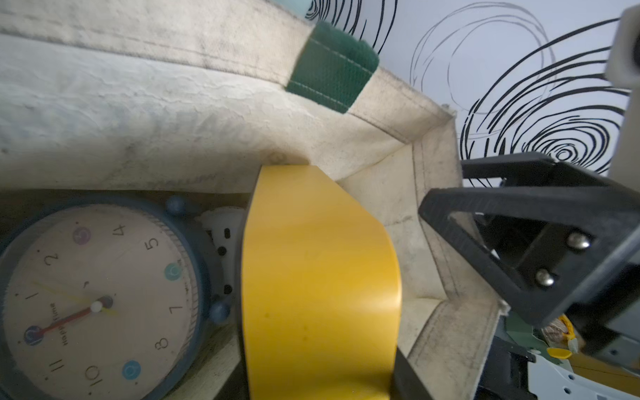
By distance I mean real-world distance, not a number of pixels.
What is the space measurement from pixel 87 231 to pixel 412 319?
207 millimetres

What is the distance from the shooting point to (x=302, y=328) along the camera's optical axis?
58 millimetres

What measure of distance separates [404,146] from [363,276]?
4.91 inches

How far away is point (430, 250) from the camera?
0.154 meters

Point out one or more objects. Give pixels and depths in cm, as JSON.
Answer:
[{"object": "blue clock", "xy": [94, 301], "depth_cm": 14.1}]

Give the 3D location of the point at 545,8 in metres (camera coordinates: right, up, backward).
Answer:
(0.285, 0.226, -0.297)

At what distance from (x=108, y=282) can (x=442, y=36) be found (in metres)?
0.479

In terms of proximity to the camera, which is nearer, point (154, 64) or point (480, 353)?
point (154, 64)

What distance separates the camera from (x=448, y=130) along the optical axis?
14.3 cm

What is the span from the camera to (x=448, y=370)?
114 mm

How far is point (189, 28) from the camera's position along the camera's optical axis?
87 mm

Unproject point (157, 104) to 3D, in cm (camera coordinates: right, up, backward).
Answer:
(-6.8, 3.7, -10.2)

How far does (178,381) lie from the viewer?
0.488 feet

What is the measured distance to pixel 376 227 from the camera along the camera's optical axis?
0.070 metres

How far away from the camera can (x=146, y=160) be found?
127 millimetres

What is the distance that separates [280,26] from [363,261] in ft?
0.307

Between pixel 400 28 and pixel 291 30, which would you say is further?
pixel 400 28
